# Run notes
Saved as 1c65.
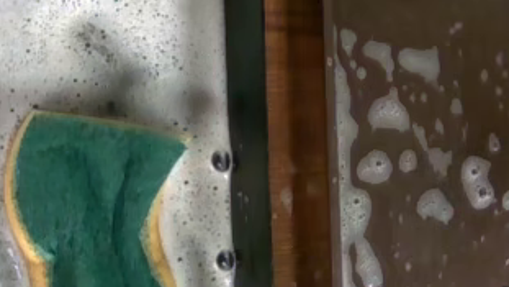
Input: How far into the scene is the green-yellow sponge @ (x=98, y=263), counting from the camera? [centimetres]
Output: The green-yellow sponge @ (x=98, y=263) sits about 21.2 cm away.
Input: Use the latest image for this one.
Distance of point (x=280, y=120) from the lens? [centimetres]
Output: Maybe 26.6 cm.
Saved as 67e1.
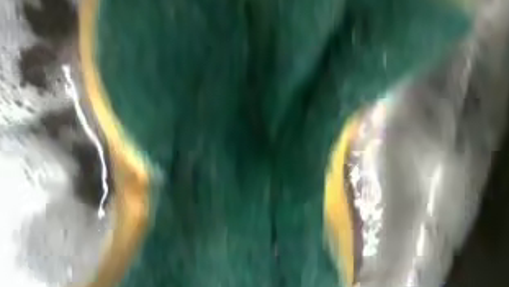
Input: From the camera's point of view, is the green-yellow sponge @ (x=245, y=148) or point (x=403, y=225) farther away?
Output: Point (x=403, y=225), it's more distant.
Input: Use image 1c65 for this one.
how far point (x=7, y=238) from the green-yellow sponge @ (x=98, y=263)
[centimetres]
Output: Around 4.3 cm, point to point.
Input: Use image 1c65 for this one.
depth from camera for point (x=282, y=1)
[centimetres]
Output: Roughly 26.7 cm from the viewpoint.
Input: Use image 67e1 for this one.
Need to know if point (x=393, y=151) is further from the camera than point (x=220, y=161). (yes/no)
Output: yes
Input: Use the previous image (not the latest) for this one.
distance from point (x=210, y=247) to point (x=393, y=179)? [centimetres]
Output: My estimate is 10.7 cm.
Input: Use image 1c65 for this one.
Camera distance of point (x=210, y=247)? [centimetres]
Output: It's about 24.7 cm away.
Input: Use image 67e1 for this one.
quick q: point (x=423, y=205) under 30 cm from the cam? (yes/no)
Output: yes
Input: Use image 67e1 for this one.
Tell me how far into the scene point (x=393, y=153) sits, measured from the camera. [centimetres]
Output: It's 13.6 cm away.
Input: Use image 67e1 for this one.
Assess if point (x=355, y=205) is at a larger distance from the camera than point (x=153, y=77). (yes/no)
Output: yes
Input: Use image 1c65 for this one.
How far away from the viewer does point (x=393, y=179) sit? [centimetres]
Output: It's roughly 28.8 cm from the lens.
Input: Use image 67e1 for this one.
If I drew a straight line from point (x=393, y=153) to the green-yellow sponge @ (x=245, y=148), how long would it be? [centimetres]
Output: About 4.7 cm.
